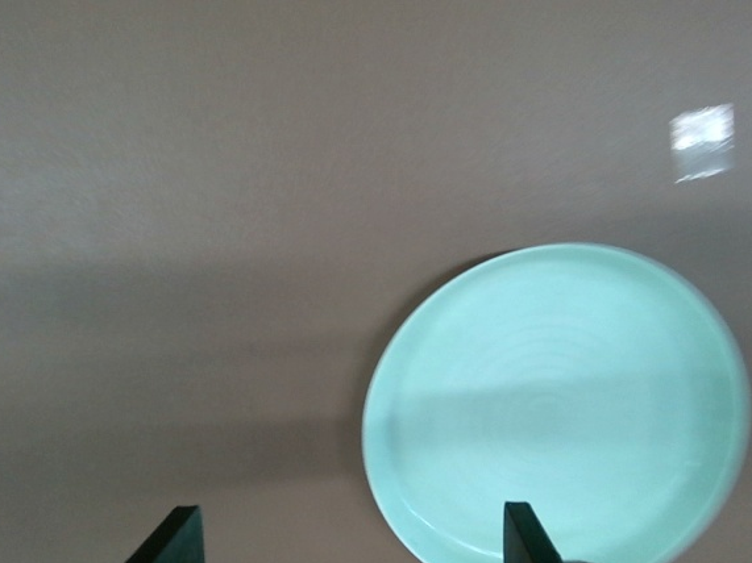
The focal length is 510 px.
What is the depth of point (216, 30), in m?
0.22
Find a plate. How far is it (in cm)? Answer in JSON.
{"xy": [565, 380], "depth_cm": 25.6}
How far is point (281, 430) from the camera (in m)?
0.26
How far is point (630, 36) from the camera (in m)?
0.23
